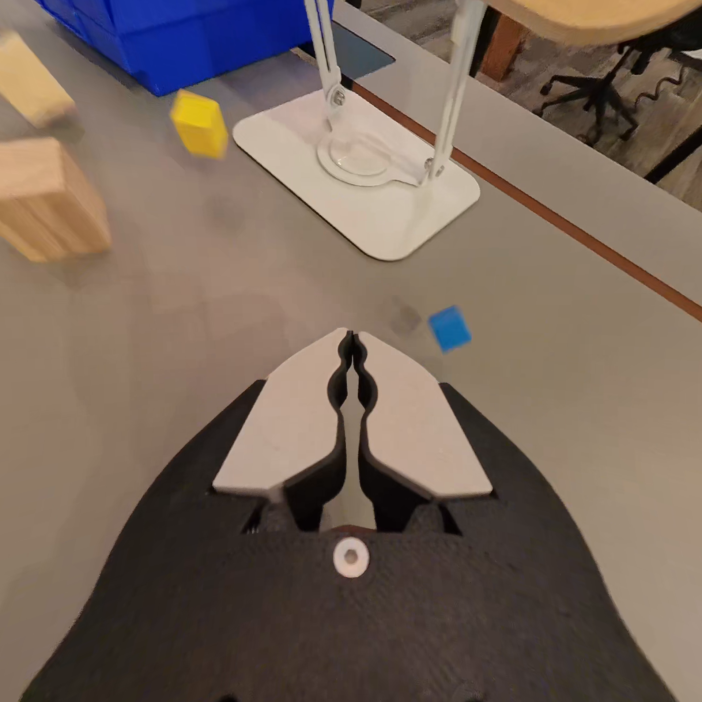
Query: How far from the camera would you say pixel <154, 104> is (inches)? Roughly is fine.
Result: ~12 in
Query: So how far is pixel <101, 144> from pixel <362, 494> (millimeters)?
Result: ~368 mm
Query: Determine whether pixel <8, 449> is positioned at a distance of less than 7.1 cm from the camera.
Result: no
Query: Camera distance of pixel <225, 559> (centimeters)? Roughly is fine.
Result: ~5 cm
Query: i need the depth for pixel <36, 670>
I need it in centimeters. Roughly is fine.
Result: ~13 cm
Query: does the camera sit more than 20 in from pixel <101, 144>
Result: no
